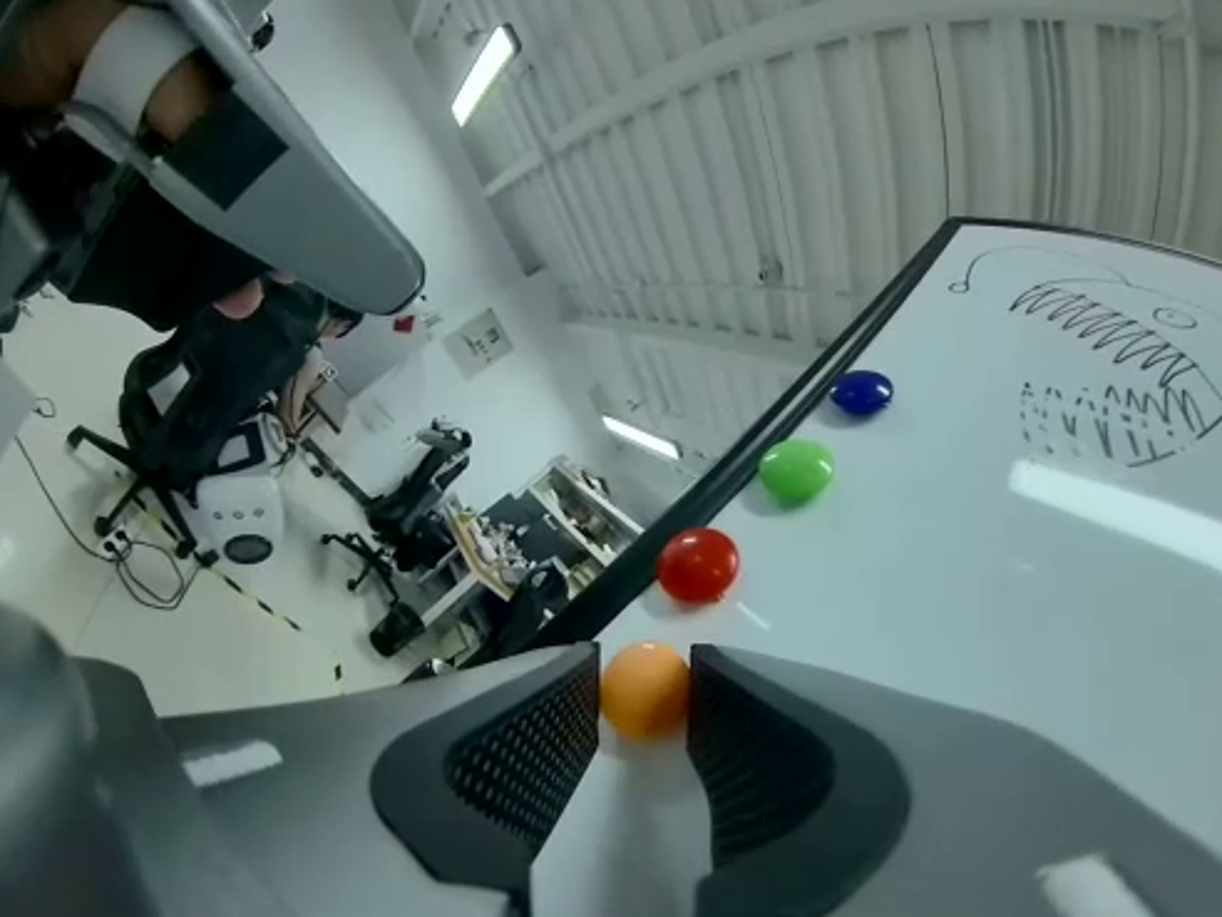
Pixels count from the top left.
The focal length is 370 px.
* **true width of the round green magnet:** 1.1 inches
